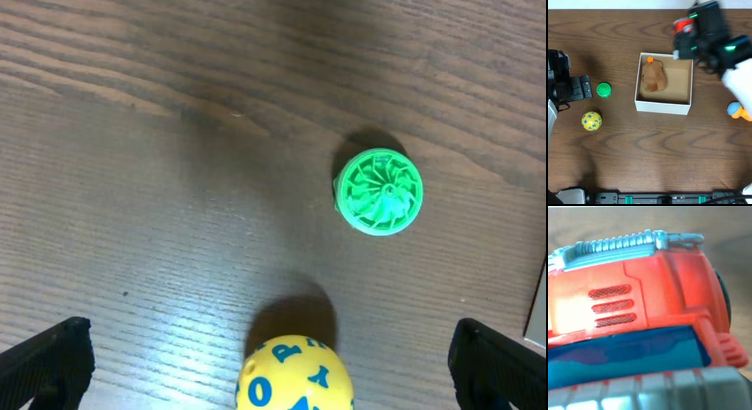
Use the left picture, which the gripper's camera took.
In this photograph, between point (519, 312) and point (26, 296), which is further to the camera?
point (519, 312)

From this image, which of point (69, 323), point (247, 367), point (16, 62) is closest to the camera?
point (69, 323)

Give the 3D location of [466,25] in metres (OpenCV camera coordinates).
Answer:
(0.130, -0.121, 0.252)

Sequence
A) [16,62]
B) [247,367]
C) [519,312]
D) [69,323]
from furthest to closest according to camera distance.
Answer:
1. [519,312]
2. [16,62]
3. [247,367]
4. [69,323]

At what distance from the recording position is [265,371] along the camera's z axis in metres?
0.195

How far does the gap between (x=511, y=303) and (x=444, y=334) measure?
2.06 inches

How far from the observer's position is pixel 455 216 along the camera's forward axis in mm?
253

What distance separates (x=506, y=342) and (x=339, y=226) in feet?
0.551

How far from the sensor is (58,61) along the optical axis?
233mm

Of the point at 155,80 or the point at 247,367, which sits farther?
the point at 155,80

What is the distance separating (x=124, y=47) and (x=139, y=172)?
0.081 m

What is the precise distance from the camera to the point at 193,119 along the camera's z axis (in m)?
0.240

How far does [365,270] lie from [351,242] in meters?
0.021

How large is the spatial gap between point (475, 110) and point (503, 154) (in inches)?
1.41

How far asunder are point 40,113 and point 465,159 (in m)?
0.278

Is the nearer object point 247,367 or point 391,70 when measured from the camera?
point 247,367

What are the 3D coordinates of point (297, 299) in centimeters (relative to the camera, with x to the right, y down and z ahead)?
(1.6, 6.2, 24.6)

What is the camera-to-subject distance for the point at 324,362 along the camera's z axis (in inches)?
7.75

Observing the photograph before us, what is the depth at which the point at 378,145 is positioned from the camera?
24.9cm

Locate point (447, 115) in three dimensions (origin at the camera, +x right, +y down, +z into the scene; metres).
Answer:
(0.117, -0.059, 0.252)

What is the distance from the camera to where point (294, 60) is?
0.801ft

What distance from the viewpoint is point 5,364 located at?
2.68 inches

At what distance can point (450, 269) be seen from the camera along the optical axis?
0.830 feet
